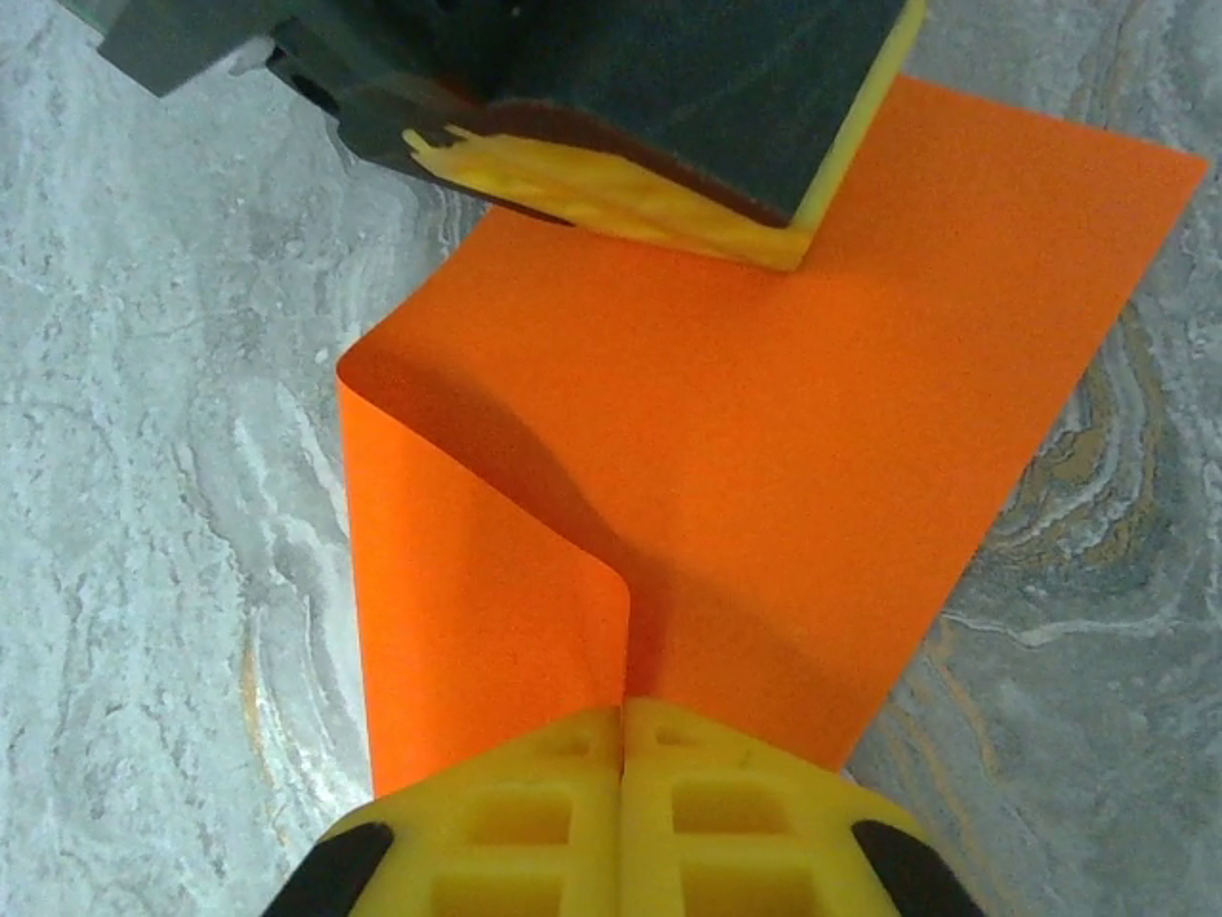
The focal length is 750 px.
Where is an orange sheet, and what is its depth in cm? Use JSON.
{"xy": [787, 457], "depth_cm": 9.7}
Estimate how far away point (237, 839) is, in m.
0.113
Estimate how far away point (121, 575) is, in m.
0.129
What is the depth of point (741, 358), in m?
0.102
